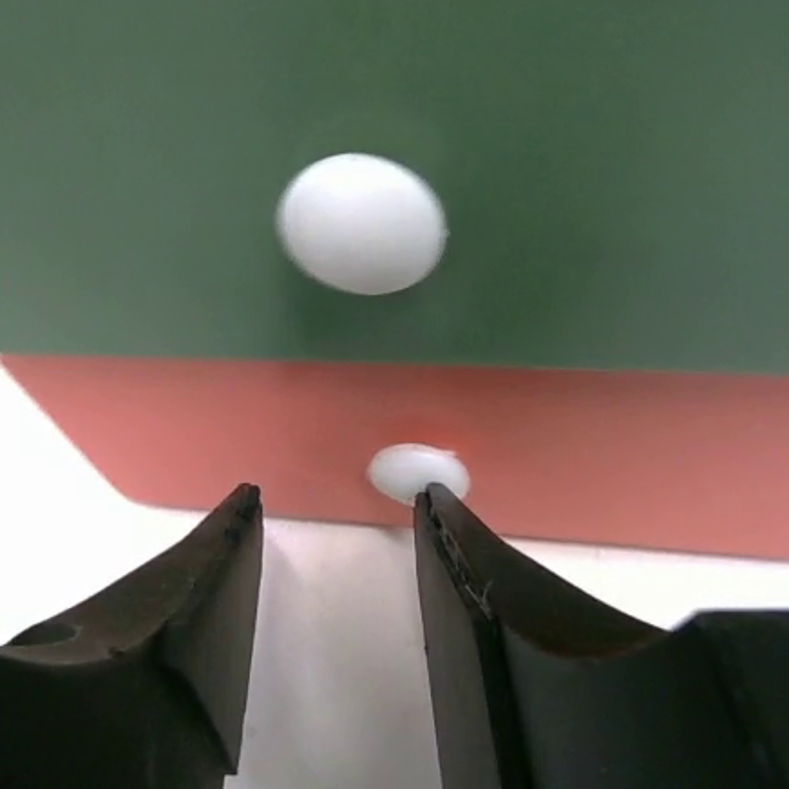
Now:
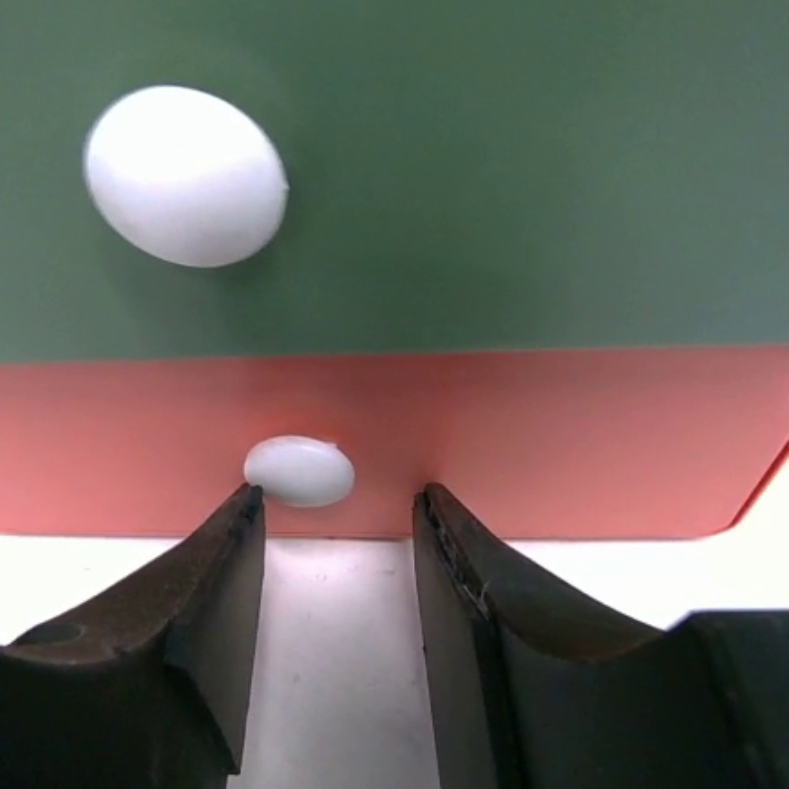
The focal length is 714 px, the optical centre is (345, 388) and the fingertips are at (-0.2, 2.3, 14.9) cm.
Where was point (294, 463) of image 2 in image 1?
[413, 468]
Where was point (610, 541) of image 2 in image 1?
[710, 558]
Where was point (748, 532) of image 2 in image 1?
out of view
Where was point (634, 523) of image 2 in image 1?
[733, 543]
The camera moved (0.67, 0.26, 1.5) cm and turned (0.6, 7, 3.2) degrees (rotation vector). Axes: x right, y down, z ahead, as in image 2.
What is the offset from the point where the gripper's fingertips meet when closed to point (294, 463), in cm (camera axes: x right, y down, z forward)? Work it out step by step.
In image 1: (413, 468)
Lens distortion: small
Corrected for the turn = (413, 468) rotated by (-0.6, -7, -3.2) degrees = (330, 474)
Disparity in x = 330 - 294 = 36 px
Pixels from centre = 330 - 345 = -15 px
Depth = (focal length · move right - pixels from centre · move ahead) / disparity = (714 · 0.67 - (-15) · 1.5) / 36 = (478.38 - (-22.5)) / 36 = 500.88 / 36 = 13.9 cm
Right of the camera = (x - centre x) · depth / focal length = (294 - 345) · 13.9 / 714 = -1.0 cm
Down from the camera = (y - centre y) · depth / focal length = (463 - 388) · 13.9 / 714 = 1.5 cm
Offset = (right, down, depth) - fingertips = (-1.0, 1.5, 13.9) - (-0.2, 2.3, 14.9) = (-0.8, -0.8, -1.0) cm
Would closing now pinch that exact spot? maybe
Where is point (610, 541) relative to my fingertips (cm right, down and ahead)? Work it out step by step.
In image 1: (710, 558)
Lens distortion: small
Corrected for the turn = (710, 558) rotated by (-0.6, -7, -3.2) degrees = (615, 539)
Disparity in x = 615 - 610 = 5 px, too small to triangulate
Estimated depth ≈ 15.9 cm
Right of the camera = (x - centre x) · depth / focal length = (610 - 345) · 15.9 / 714 = 5.9 cm
Down from the camera = (y - centre y) · depth / focal length = (541 - 388) · 15.9 / 714 = 3.4 cm
Offset = (right, down, depth) - fingertips = (5.9, 3.4, 15.9) - (-0.2, 2.3, 14.9) = (6.1, 1.1, 1.0) cm
Would closing now pinch that exact spot? no
